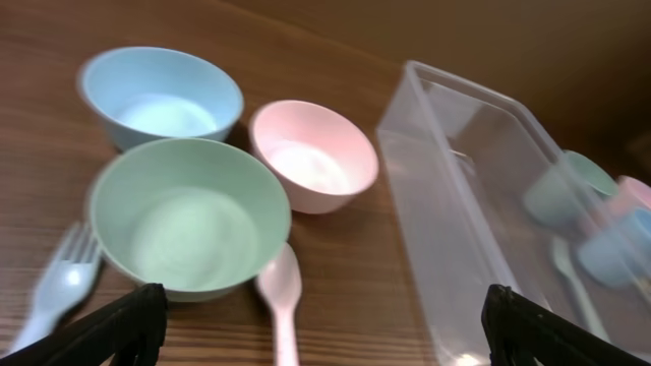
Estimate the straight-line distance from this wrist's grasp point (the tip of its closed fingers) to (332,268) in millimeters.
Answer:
181

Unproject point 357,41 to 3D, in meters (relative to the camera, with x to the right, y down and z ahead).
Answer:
(0.057, -0.260, 0.599)

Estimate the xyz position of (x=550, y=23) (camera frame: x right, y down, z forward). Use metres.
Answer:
(0.420, -0.299, 0.611)

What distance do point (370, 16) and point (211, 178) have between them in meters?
0.452

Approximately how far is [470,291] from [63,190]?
0.976 ft

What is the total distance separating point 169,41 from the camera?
396mm

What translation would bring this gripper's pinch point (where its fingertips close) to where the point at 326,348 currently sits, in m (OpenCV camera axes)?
(0.001, 0.080, 0.132)

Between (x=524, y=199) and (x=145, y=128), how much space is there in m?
0.425

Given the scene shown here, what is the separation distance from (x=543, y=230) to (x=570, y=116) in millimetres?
559

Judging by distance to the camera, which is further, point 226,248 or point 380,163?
point 380,163

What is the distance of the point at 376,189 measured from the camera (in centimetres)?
36.2

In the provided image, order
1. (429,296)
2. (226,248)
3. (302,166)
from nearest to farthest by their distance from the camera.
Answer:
(226,248) → (429,296) → (302,166)

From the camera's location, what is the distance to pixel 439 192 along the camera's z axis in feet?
0.940

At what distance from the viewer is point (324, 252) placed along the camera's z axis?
0.280 meters

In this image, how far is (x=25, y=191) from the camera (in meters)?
0.219

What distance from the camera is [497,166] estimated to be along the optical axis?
441 millimetres

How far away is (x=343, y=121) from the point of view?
1.118 ft

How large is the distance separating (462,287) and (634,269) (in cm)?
20.0

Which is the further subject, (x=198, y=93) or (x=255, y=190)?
(x=198, y=93)

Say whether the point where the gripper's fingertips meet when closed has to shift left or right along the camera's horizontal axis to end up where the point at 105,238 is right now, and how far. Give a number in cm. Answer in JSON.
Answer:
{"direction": "left", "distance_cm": 12.5}

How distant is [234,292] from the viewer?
22.9cm

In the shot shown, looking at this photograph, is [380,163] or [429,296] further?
[380,163]

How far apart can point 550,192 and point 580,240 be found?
0.058 metres

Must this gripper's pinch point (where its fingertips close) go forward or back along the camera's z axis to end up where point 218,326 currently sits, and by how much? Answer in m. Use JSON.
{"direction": "forward", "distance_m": 0.115}

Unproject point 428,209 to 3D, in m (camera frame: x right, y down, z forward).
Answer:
(0.093, 0.024, 0.299)

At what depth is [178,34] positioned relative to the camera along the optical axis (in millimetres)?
414

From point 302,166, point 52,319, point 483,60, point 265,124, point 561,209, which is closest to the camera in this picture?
point 52,319
